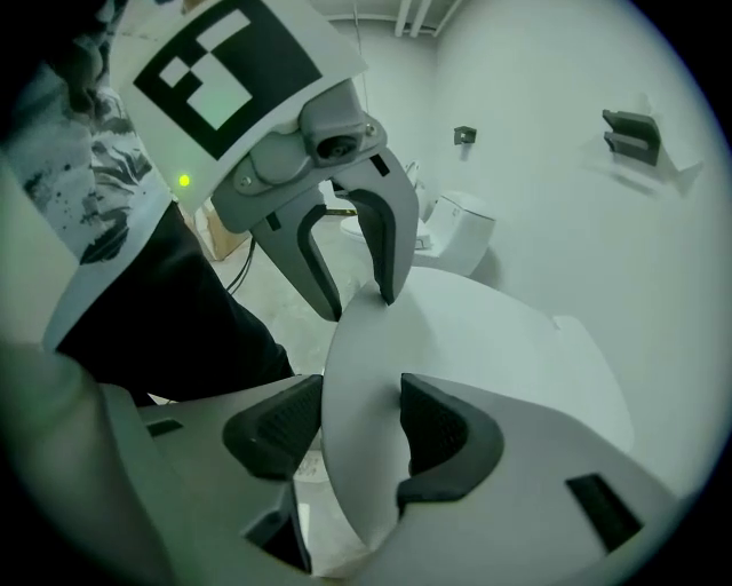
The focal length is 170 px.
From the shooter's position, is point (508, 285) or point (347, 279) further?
point (347, 279)

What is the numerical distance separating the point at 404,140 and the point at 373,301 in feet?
6.50

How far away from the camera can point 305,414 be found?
7.1cm

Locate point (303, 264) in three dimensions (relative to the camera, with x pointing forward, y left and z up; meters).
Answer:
(0.109, 0.040, 0.016)

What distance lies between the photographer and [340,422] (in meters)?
0.08

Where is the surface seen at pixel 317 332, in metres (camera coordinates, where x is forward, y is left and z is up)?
(0.892, 0.251, -0.226)

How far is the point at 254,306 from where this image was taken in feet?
3.35

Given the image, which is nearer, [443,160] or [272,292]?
[272,292]

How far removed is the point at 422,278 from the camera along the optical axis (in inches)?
6.32

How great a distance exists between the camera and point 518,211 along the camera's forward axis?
2.034ft

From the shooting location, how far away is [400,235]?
0.12 metres

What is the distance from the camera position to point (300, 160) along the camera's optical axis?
0.224 feet

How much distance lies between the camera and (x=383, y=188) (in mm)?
98

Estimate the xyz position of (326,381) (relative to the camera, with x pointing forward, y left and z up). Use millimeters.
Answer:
(94, 22, -54)

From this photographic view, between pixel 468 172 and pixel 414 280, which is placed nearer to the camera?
pixel 414 280

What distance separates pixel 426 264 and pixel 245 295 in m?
1.18

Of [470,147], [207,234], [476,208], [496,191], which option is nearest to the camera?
[476,208]

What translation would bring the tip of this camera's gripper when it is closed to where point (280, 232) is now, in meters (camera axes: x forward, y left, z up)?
(-0.012, 0.043, 0.087)

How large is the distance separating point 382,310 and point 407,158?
6.285ft

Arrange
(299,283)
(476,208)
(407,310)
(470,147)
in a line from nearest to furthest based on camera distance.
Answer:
1. (299,283)
2. (407,310)
3. (476,208)
4. (470,147)

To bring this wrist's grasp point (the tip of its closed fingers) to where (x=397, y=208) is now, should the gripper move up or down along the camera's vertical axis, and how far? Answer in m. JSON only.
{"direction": "up", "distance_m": 0.106}

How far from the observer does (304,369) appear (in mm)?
756

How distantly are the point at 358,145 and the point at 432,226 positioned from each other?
36.84 inches

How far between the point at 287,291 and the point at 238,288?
42.6cm

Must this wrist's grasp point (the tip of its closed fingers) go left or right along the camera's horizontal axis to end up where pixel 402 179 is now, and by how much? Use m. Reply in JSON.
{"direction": "right", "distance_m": 0.031}

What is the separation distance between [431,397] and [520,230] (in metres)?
0.95

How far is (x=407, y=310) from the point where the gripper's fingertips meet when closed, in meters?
0.07
